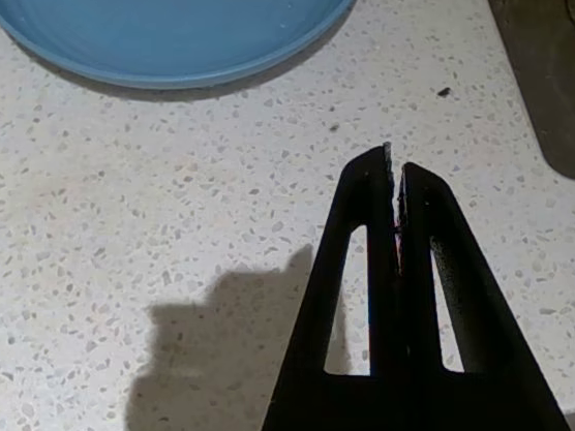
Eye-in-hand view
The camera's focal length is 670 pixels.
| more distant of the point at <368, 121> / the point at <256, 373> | the point at <368, 121> |
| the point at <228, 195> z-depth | 305 millimetres |
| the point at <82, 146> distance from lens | 315 millimetres |
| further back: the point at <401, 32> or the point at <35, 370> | the point at <401, 32> |
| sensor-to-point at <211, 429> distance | 262 millimetres |
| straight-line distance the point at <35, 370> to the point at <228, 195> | 106 millimetres |
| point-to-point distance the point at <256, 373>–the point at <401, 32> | 193 millimetres |
